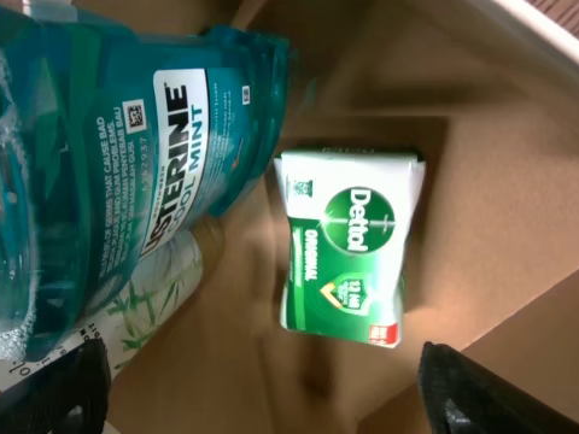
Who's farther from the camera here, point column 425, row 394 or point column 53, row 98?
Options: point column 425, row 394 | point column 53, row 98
point column 425, row 394

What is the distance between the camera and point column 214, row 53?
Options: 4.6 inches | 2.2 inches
4.6 inches

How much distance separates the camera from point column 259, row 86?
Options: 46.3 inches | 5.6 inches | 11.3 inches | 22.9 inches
5.6 inches

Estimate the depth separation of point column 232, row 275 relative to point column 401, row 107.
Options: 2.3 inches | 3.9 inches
2.3 inches

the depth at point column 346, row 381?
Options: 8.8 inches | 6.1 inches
8.8 inches

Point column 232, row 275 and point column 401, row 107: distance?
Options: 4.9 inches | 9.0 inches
4.9 inches

